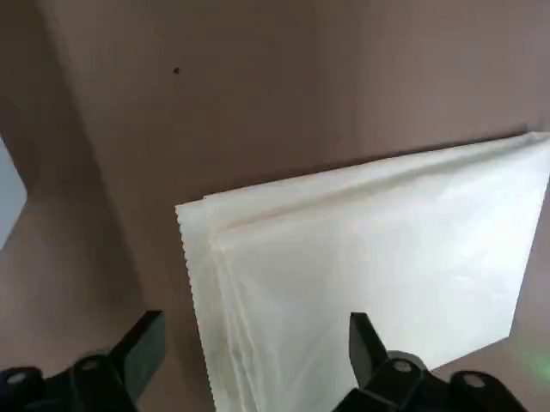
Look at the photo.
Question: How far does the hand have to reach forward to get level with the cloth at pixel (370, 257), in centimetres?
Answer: 12.8 centimetres

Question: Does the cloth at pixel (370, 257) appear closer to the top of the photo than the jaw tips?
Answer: yes

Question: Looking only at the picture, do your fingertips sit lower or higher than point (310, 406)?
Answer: higher

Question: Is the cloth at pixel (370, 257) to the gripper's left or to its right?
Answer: right

